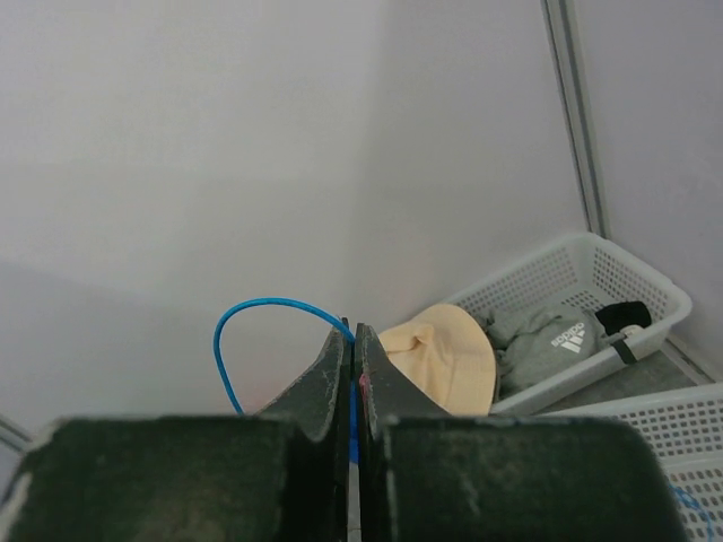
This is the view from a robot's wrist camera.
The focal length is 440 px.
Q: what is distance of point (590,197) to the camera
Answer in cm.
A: 75.9
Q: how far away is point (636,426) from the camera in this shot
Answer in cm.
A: 55.1
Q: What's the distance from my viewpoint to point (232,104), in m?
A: 0.626
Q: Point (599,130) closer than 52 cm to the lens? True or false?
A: false
